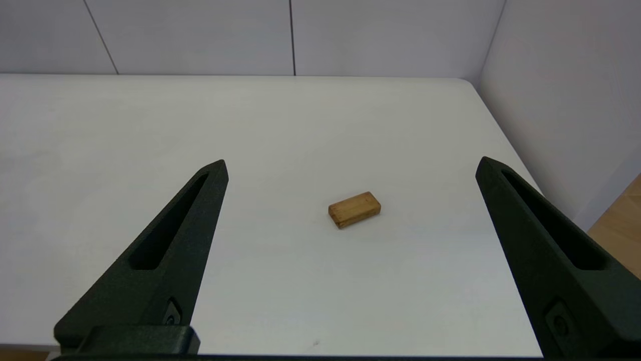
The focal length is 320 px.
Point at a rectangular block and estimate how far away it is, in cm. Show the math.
Position in the image: (355, 209)
Edges: (331, 218), (377, 200)
Span in pixels = √((377 − 331)² + (218 − 200)²) = 49 px
Physical span ≈ 6.3 cm
Distance = focal length × physical span ÷ span in pixels = 320 × 6.3 ÷ 49 = 41.1 cm
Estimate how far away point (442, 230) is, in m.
0.396
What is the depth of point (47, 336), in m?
0.301
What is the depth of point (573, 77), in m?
0.426
